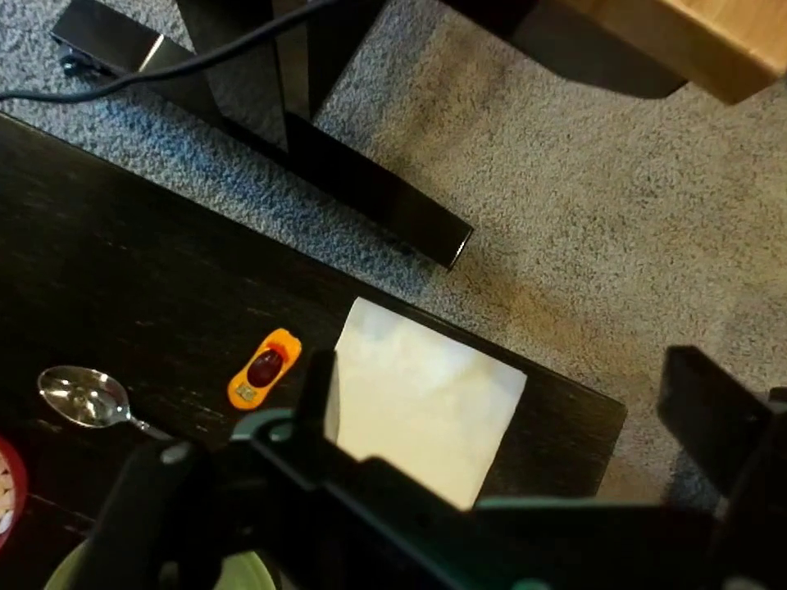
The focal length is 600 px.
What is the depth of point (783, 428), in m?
0.115
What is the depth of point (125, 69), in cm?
82.6
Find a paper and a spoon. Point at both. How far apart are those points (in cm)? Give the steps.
Paper: pixel (434, 385), depth ≈ 52.0 cm
Spoon: pixel (85, 396), depth ≈ 46.9 cm
Gap across the image ≈ 27.5 cm
Depth gap = 52.0 − 46.9 = 5.1 cm
Straight-line distance = √(gap across the image² + depth gap²) = √(27.5² + 5.1²) = 28.0 cm
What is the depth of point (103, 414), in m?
0.472
